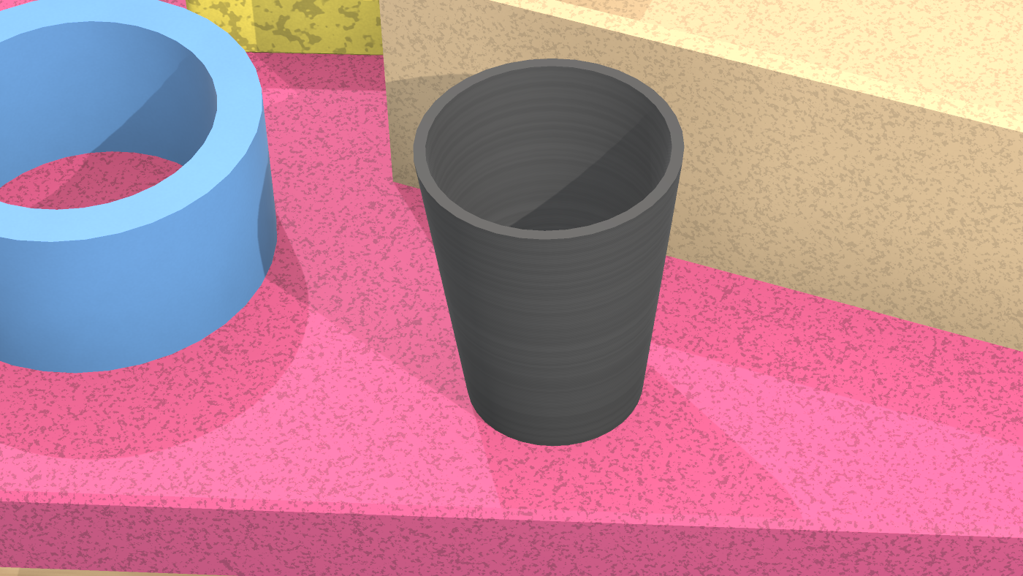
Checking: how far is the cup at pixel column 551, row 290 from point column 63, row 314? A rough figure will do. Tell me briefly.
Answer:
Straight line: 14 cm.
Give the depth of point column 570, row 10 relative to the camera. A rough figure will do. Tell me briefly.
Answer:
About 80 cm from the camera.
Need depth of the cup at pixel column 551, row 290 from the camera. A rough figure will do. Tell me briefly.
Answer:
That's 74 cm.
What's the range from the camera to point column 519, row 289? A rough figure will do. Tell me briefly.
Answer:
Its depth is about 75 cm.
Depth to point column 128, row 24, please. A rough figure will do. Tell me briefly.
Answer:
Looks like 85 cm.
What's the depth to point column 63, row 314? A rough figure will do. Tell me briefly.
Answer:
About 80 cm from the camera.
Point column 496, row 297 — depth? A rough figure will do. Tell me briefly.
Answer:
75 cm or so.
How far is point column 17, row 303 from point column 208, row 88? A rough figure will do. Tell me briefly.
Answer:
Somewhere around 8 cm.
